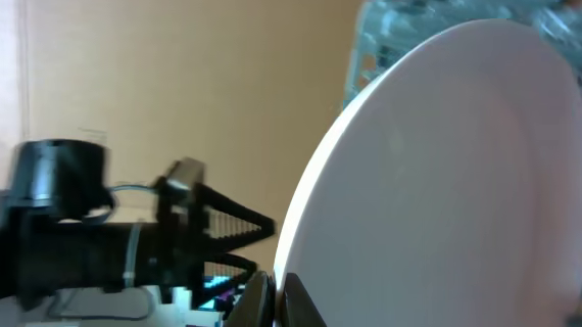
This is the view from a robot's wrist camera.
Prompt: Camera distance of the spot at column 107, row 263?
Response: Roughly 26.4 centimetres.

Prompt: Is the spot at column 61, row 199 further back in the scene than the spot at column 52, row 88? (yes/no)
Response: No.

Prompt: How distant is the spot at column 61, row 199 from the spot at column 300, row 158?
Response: Roughly 51.0 centimetres.

